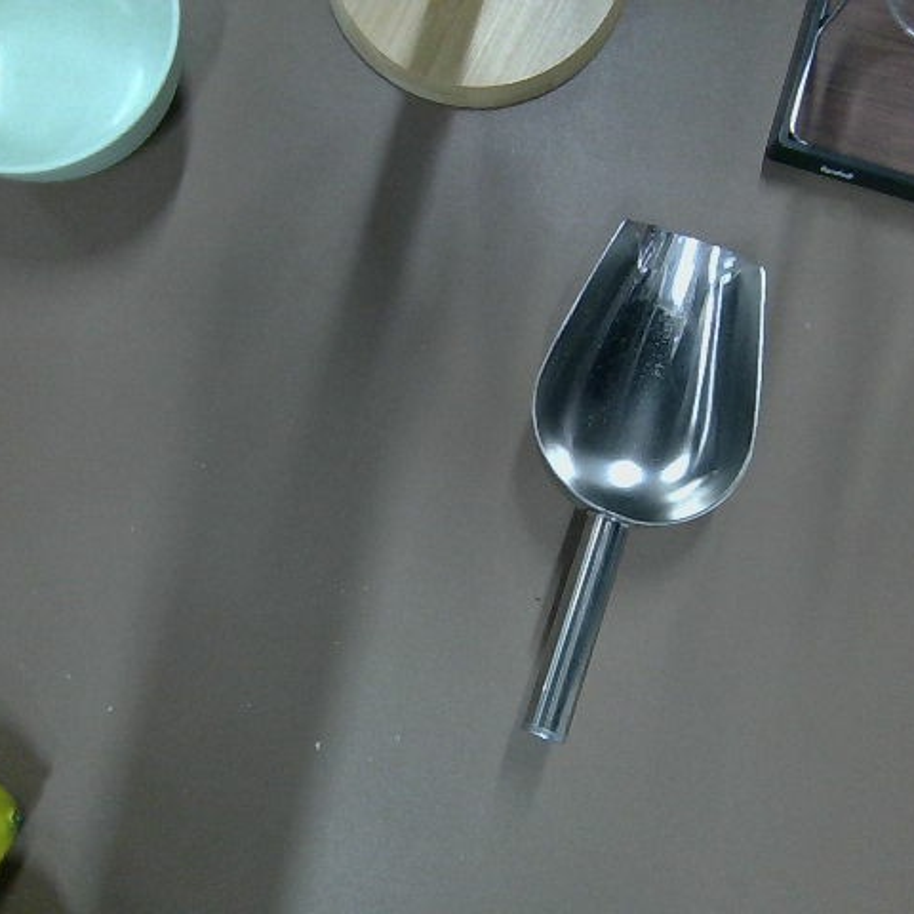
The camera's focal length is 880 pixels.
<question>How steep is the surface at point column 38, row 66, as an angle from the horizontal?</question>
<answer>5 degrees</answer>
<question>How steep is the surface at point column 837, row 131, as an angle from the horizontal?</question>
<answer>2 degrees</answer>
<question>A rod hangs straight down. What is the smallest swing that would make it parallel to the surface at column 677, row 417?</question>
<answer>78 degrees</answer>
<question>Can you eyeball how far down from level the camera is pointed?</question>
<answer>86 degrees</answer>
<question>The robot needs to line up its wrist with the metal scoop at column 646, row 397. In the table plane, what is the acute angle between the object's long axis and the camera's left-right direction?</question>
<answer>77 degrees</answer>
